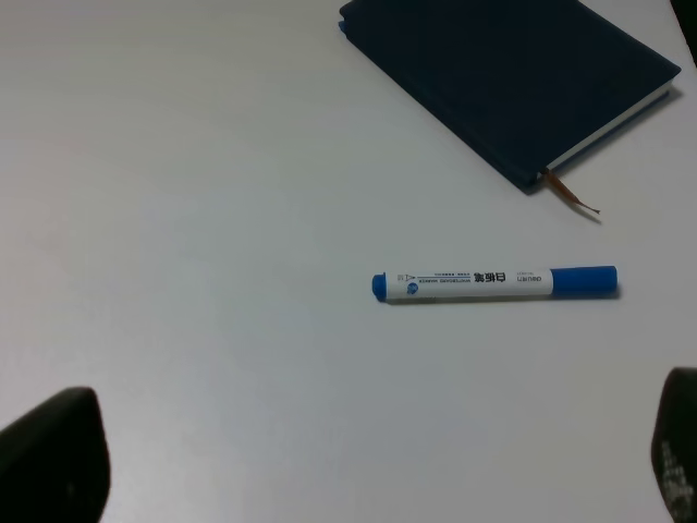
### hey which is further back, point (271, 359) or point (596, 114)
point (596, 114)

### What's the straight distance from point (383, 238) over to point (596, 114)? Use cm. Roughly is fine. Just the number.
17

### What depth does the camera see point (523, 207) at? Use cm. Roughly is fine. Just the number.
43

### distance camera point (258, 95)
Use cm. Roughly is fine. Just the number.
49

